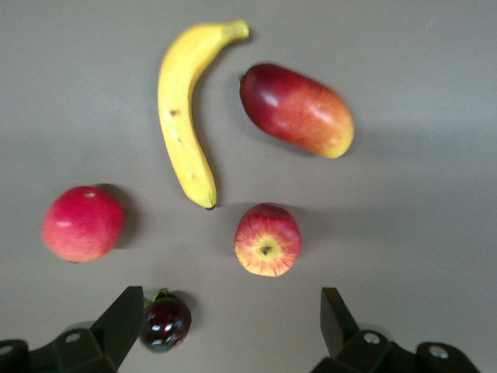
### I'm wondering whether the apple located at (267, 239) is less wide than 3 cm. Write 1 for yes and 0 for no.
0

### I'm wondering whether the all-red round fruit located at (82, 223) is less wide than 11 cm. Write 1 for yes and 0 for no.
1

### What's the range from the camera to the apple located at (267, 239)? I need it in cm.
About 28.8 cm from the camera.

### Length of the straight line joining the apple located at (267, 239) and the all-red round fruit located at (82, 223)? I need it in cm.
approx 18.2 cm

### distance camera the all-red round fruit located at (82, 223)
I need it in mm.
Close to 294 mm.

